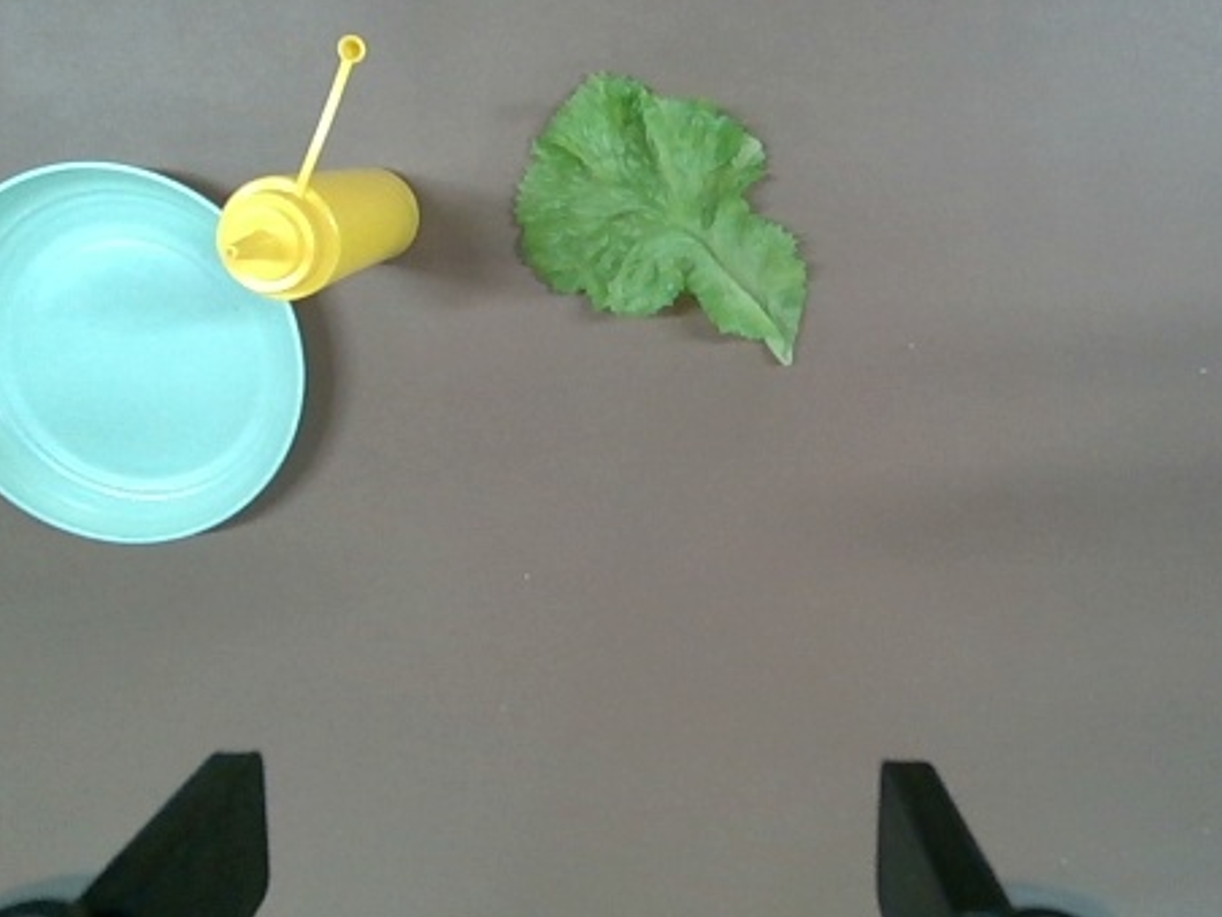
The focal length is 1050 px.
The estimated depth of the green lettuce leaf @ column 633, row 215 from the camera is 53 cm.
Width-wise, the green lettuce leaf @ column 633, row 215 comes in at 14 cm.
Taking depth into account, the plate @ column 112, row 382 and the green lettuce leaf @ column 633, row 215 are 29 cm apart.
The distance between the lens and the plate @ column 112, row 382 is 56 cm.
